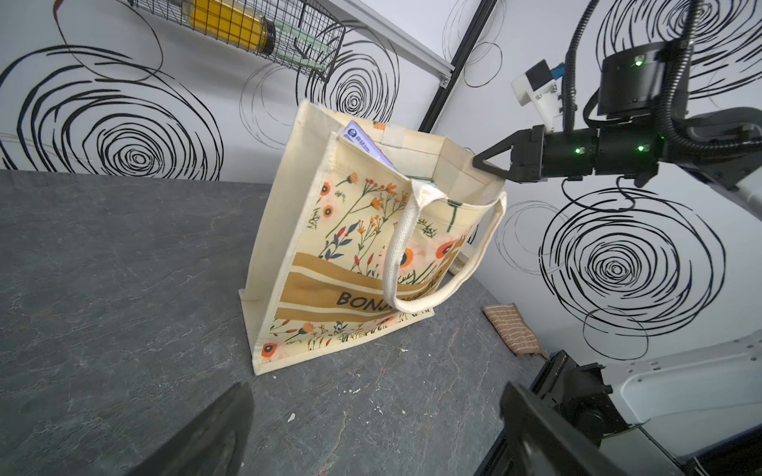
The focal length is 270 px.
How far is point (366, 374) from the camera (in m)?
0.423
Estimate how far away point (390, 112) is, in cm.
83.5
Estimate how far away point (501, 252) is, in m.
0.808
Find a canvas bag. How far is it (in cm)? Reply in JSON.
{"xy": [355, 223], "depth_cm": 27.4}
